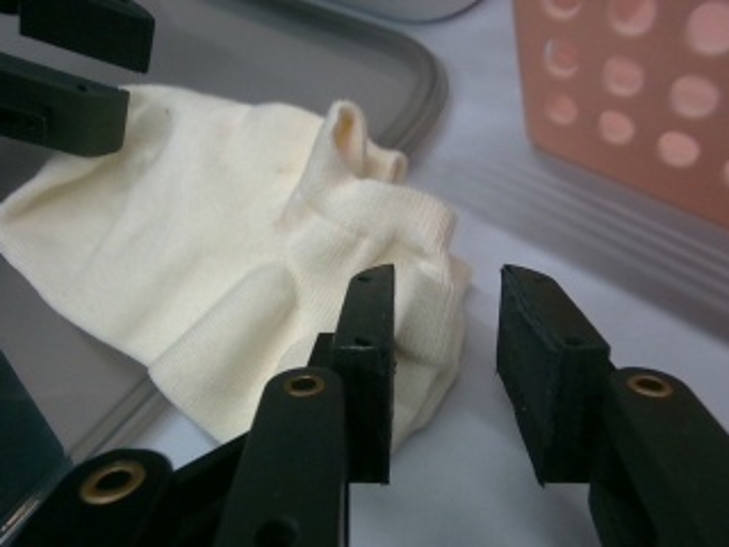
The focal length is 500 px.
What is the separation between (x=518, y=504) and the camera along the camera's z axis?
0.327ft

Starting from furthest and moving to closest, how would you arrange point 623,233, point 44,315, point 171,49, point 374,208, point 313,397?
point 171,49, point 44,315, point 623,233, point 374,208, point 313,397

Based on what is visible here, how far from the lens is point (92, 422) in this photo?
0.14 m

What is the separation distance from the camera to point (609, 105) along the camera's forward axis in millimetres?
110

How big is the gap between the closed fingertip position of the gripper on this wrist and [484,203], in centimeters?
4.3

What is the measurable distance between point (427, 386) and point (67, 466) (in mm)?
102

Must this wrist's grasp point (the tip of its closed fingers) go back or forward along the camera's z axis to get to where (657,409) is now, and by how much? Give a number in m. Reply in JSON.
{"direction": "back", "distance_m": 0.052}

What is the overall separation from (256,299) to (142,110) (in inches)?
3.86

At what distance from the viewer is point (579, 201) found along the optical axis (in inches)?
5.18

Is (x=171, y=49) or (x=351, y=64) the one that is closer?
(x=351, y=64)

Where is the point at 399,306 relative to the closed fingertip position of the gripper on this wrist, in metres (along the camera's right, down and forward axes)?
(-0.012, 0.000, -0.016)

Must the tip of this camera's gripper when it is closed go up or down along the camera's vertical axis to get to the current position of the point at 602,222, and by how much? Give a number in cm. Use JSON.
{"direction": "up", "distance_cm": 2.0}

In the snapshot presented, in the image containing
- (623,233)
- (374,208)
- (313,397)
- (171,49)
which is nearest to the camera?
(313,397)

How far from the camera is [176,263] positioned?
0.13 meters

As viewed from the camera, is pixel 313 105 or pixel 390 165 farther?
pixel 313 105

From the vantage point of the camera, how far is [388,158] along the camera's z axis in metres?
0.12

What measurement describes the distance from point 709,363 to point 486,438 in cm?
5.2

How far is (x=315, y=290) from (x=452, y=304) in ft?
0.10

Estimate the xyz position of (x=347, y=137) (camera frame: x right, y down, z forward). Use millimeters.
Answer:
(-4, -31, 113)

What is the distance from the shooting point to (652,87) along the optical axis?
0.10 metres

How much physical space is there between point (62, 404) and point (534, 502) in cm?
13.1

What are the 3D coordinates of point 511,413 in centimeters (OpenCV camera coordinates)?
(3.3, 3.2, 10.9)

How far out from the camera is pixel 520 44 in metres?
0.12

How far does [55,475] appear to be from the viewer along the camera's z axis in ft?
0.45

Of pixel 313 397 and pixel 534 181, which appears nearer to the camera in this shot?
pixel 313 397

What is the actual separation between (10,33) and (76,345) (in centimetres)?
22.7

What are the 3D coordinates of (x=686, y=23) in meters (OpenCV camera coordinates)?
(0.057, -0.044, 0.083)
